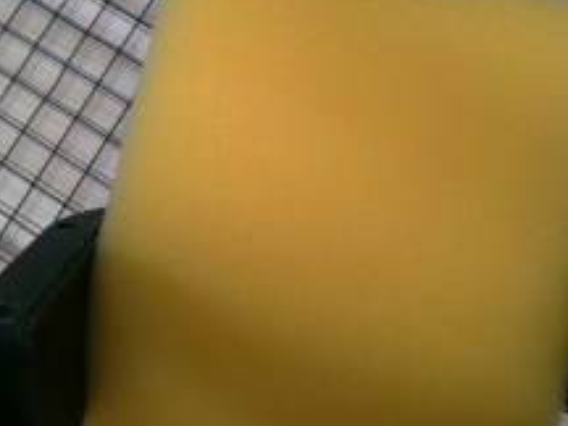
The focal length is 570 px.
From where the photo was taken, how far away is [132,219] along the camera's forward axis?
0.08 metres

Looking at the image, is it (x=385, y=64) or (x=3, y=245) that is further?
(x=3, y=245)

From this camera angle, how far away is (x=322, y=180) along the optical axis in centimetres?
7.7

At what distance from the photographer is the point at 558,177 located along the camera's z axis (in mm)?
77

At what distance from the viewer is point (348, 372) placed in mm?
78

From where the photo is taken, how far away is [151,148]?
7.8 cm

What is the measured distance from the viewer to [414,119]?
76mm

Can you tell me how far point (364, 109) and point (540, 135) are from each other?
0.02 metres

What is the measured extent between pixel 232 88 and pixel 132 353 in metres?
0.04

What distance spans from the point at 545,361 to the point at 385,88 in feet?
0.14

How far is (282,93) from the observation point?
7.7 cm

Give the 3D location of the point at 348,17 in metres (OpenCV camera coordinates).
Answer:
(0.009, -0.026, 0.076)

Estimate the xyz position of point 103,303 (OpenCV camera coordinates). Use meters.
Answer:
(-0.026, 0.013, 0.080)

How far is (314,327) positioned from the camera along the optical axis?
7.8 centimetres

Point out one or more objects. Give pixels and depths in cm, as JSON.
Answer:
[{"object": "yellow sponge", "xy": [351, 240], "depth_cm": 7.7}]

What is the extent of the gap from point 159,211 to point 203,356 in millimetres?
21

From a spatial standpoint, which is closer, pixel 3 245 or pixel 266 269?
pixel 266 269
